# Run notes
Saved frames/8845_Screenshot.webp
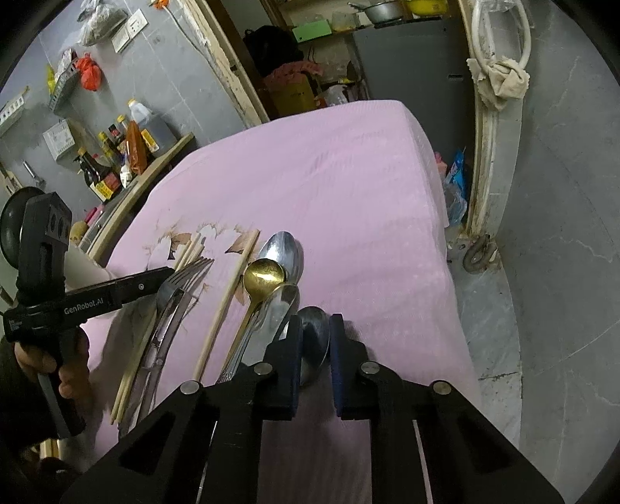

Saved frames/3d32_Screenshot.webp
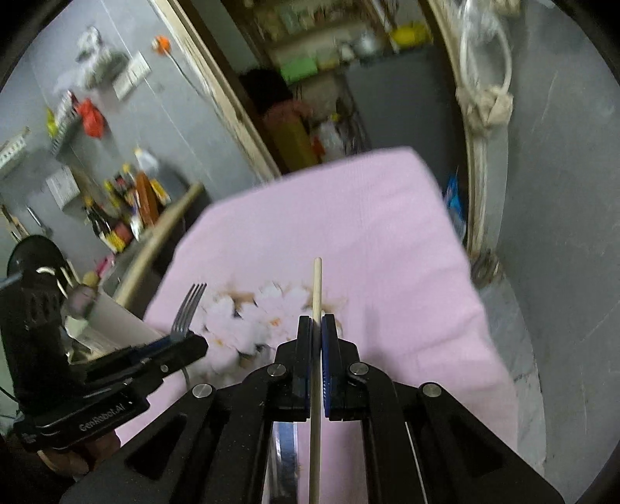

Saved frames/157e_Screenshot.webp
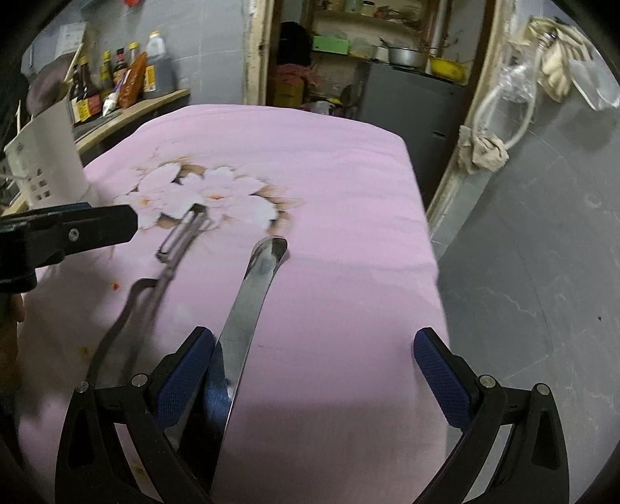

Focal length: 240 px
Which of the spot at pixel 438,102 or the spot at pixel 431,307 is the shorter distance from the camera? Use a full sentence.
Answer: For the spot at pixel 438,102 versus the spot at pixel 431,307, closer to the camera is the spot at pixel 431,307.
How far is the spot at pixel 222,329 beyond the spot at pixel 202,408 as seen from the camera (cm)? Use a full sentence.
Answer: The distance from the camera to the spot at pixel 222,329 exceeds that to the spot at pixel 202,408 by 2.9 cm.
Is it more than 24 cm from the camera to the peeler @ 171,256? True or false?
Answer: False.
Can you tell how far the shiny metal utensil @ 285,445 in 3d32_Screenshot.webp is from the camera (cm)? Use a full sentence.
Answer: The shiny metal utensil @ 285,445 in 3d32_Screenshot.webp appears at a camera distance of 14.0 cm.
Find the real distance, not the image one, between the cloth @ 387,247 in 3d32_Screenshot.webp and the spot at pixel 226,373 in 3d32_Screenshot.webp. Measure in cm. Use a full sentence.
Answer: Between the cloth @ 387,247 in 3d32_Screenshot.webp and the spot at pixel 226,373 in 3d32_Screenshot.webp, the distance is 20.5 cm.
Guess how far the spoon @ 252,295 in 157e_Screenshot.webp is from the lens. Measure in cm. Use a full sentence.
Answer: Relative to the camera, the spoon @ 252,295 in 157e_Screenshot.webp sits at a depth of 12.7 cm.
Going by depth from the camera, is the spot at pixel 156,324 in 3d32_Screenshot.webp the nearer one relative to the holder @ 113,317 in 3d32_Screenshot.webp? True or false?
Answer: False.
